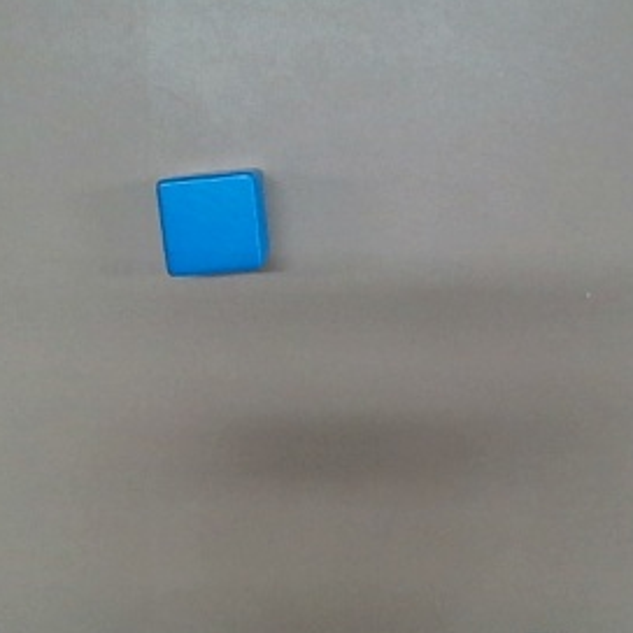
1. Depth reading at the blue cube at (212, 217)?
around 460 millimetres
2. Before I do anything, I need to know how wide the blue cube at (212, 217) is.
around 55 millimetres
